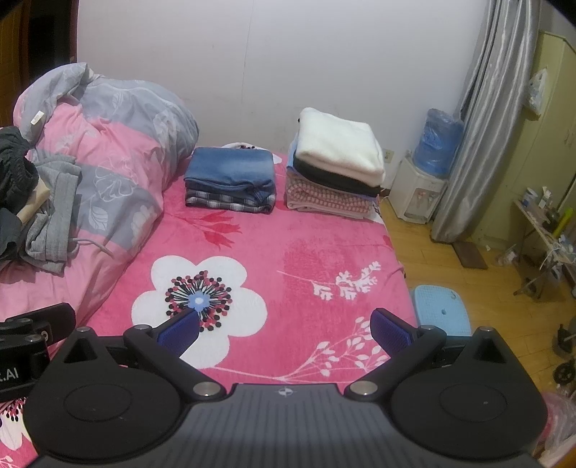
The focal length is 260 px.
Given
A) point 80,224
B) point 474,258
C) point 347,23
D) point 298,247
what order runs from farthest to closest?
point 474,258, point 347,23, point 298,247, point 80,224

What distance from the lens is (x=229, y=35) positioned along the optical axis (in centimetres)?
109.6

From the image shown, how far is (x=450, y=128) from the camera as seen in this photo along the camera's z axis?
119.2 cm

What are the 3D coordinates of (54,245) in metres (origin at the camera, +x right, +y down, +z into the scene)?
(-0.388, -0.004, 0.333)

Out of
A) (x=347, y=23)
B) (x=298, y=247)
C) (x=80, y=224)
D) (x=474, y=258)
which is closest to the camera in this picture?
(x=80, y=224)

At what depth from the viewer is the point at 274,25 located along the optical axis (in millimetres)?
1062

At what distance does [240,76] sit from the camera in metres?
1.27

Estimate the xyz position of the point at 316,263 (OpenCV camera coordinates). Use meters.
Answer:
(0.068, 0.034, 0.572)

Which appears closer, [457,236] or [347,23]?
[347,23]

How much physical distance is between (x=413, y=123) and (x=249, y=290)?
149.1 centimetres

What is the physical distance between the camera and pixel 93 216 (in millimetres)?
424

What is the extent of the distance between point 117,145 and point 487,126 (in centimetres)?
158.1

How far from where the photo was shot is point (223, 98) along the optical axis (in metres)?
1.36

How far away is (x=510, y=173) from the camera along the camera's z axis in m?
1.20

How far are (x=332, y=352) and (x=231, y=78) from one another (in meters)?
1.46

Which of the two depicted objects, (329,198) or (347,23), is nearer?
(329,198)

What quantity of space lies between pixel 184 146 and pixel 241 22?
0.98 metres

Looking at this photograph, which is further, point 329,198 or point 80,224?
point 329,198

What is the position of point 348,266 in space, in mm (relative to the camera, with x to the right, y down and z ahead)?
(140, 42, 578)

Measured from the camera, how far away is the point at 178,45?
1116 millimetres

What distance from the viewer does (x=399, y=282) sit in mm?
573

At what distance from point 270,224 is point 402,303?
354 millimetres

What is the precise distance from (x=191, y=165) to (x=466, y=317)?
1.04 metres
